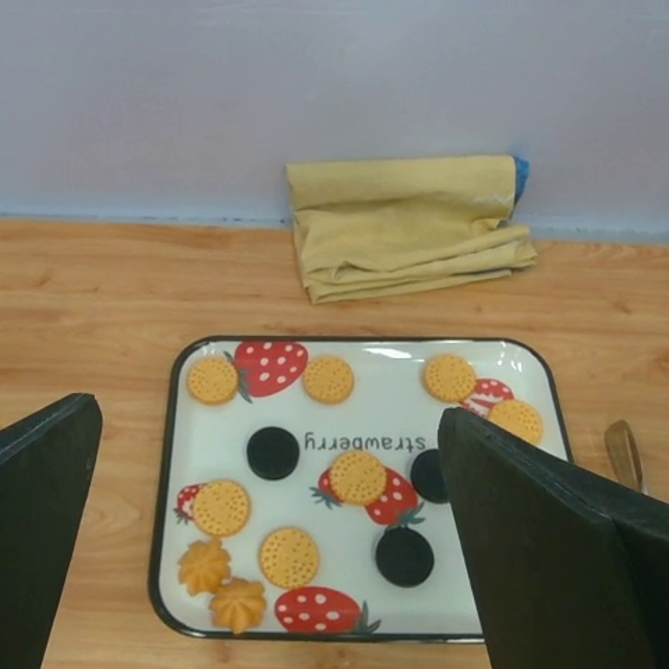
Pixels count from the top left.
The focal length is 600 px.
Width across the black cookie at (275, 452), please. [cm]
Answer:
It's about 4.5 centimeters across.
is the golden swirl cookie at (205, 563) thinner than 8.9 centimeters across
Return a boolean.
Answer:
true
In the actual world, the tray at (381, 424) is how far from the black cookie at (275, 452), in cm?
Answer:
approx 10.1 centimeters
